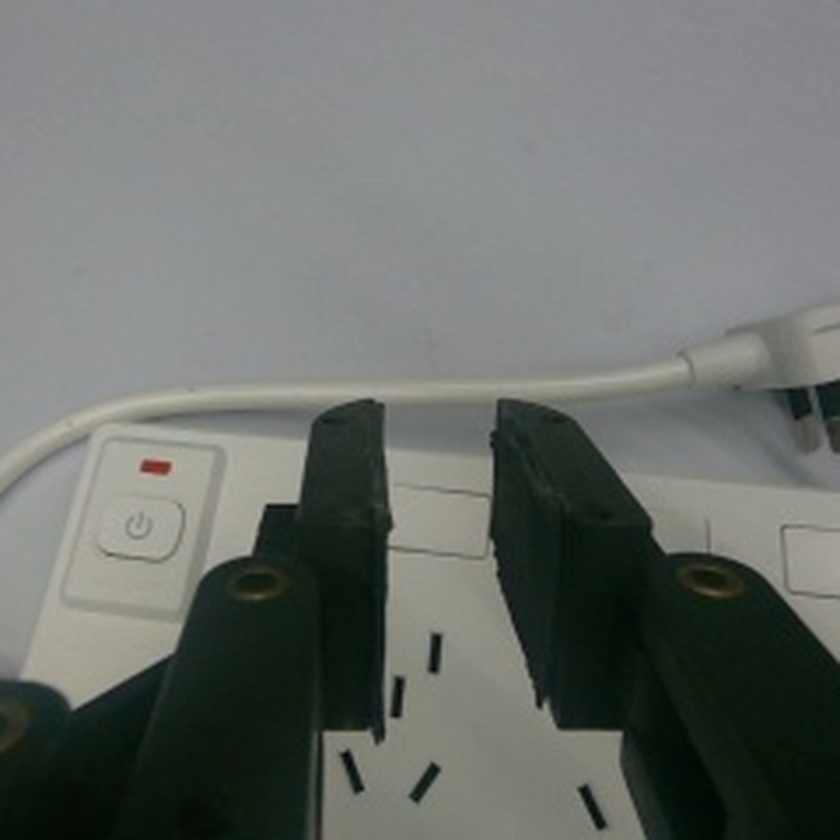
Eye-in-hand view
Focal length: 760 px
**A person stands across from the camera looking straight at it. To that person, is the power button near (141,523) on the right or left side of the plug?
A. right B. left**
A

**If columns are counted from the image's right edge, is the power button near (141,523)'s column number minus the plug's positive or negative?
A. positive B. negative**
A

